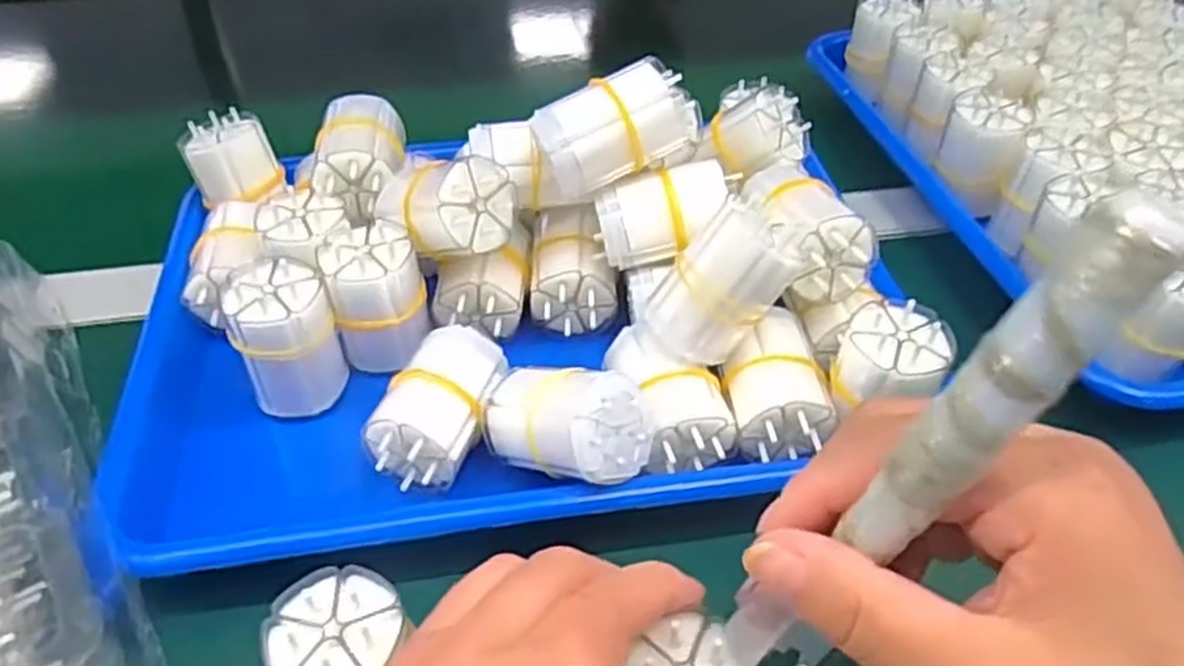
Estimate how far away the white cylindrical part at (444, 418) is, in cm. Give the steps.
Opposite edges: (493, 340), (400, 490)
Actual span ≈ 7.0 cm
Span in pixels = √((493 - 400)² + (490 - 340)²) = 176 px
Focal length ≈ 860 px
Distance = focal length × actual span / span in pixels = 860 × 7.0 / 176 = 34.2 cm
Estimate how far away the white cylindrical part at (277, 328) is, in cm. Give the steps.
Opposite edges: (260, 259), (307, 417)
Actual span ≈ 6.8 cm
Span in pixels = √((307 - 260)² + (417 - 259)²) = 165 px
Distance = focal length × actual span / span in pixels = 860 × 6.8 / 165 = 35.4 cm
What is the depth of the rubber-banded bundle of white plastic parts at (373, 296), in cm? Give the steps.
Opposite edges: (354, 227), (396, 371)
Actual span ≈ 6.4 cm
Span in pixels = √((396 - 354)² + (371 - 227)²) = 150 px
Distance = focal length × actual span / span in pixels = 860 × 6.4 / 150 = 36.7 cm
